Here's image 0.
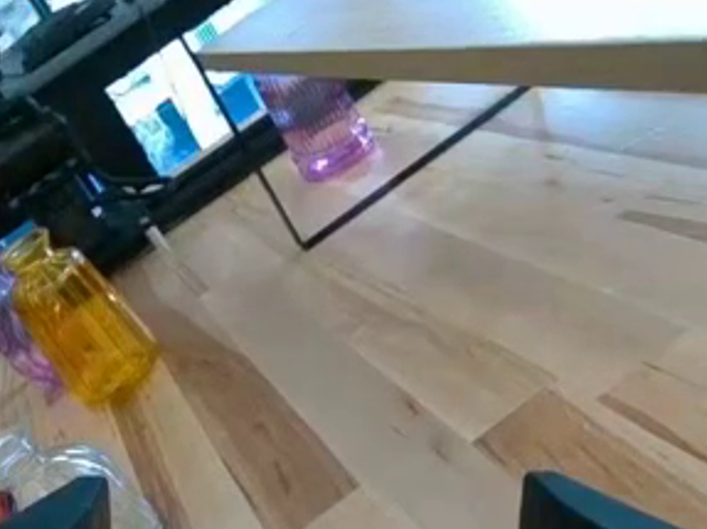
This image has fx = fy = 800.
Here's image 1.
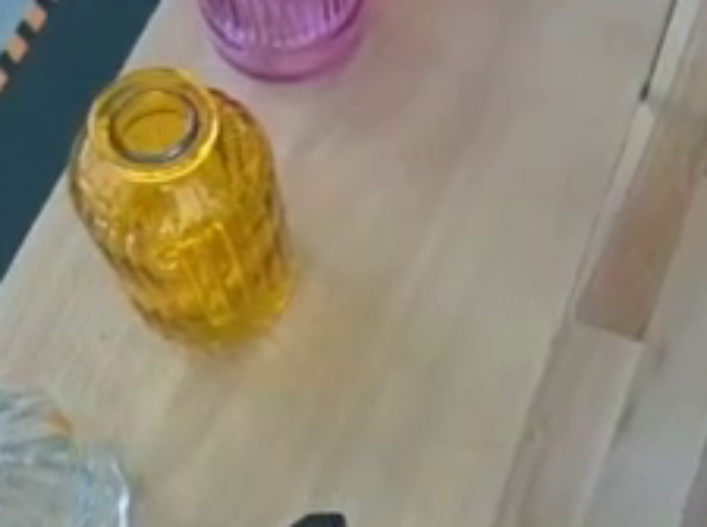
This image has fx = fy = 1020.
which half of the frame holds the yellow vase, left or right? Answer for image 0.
Left

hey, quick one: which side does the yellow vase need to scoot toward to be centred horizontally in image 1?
Right

